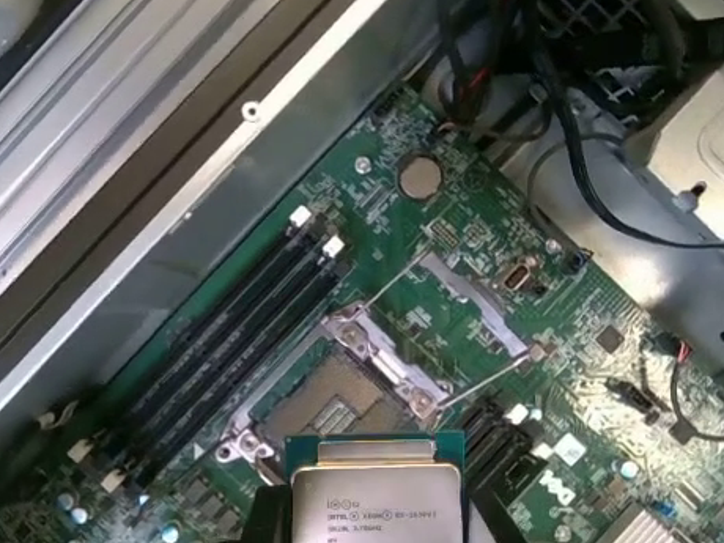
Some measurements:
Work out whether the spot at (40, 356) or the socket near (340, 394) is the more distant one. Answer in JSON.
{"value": "socket near (340, 394)"}
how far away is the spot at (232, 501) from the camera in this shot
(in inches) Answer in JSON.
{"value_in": 11.5}
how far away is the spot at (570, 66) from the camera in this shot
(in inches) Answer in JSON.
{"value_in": 11.8}
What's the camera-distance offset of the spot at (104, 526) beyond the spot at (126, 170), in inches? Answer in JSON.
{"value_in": 5.6}
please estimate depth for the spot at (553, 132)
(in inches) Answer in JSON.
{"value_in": 13.0}
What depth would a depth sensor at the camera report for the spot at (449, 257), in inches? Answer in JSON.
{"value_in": 12.1}
